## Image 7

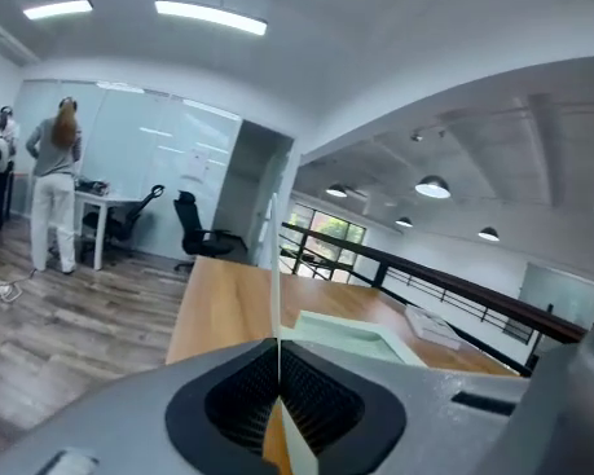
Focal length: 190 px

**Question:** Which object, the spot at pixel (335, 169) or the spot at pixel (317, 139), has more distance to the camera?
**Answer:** spot at pixel (335, 169)

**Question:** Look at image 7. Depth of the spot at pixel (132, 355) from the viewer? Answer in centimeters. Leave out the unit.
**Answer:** 81

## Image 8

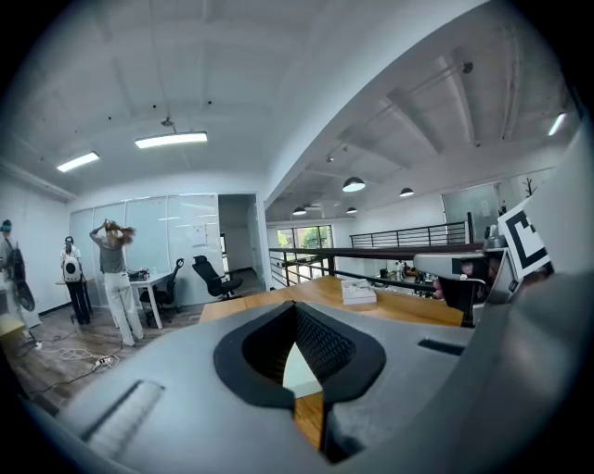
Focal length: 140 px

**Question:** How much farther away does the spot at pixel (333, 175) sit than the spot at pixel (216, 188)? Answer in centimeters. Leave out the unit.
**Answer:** 199

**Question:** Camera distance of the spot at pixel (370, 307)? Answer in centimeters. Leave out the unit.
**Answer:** 57

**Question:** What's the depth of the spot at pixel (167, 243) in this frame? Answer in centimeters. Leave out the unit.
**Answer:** 231

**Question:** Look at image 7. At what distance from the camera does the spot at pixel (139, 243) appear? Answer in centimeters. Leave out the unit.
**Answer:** 237

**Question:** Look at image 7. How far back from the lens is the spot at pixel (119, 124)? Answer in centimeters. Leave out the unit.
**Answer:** 193

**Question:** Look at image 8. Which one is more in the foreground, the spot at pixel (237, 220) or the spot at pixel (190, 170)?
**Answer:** spot at pixel (190, 170)

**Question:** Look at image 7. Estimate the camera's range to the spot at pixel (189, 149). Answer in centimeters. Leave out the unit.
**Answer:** 244

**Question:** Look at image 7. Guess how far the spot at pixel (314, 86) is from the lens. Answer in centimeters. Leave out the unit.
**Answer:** 285

